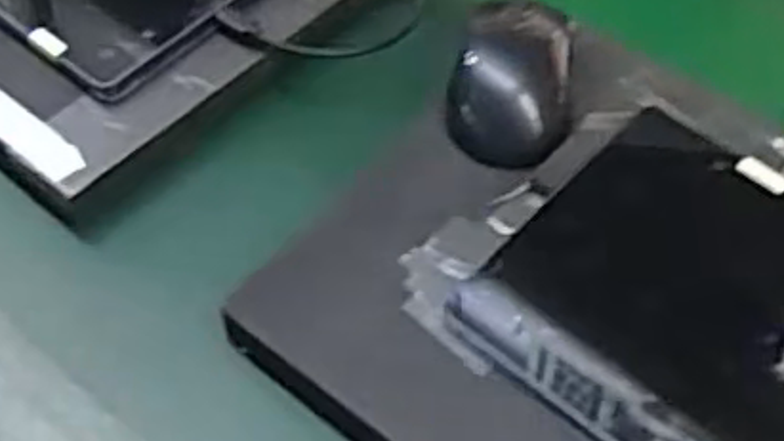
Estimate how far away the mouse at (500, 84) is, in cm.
57.9
